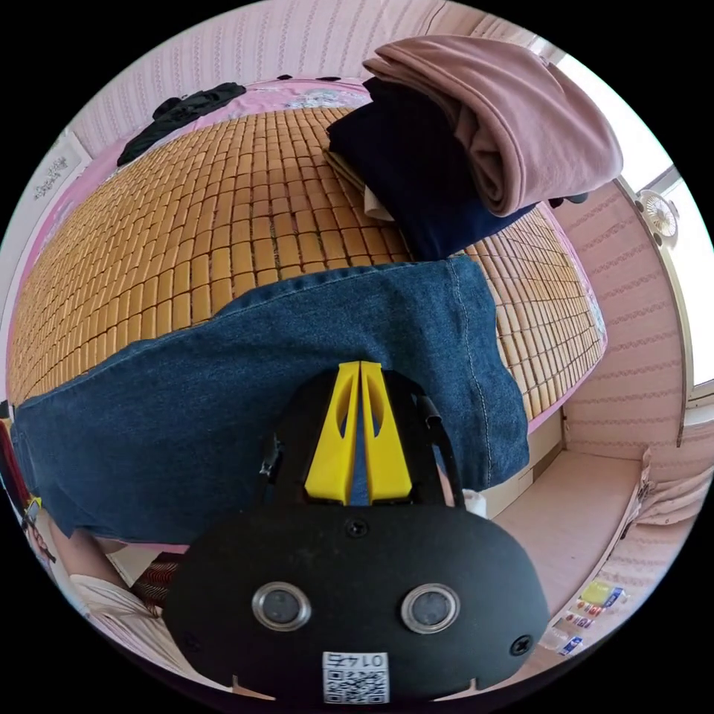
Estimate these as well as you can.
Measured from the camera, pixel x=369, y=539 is 4 cm away.
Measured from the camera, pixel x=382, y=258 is 17 cm away.
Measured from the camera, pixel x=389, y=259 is 17 cm away.
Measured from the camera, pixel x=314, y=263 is 15 cm away.
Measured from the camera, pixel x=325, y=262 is 16 cm away.
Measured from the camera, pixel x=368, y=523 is 5 cm away.
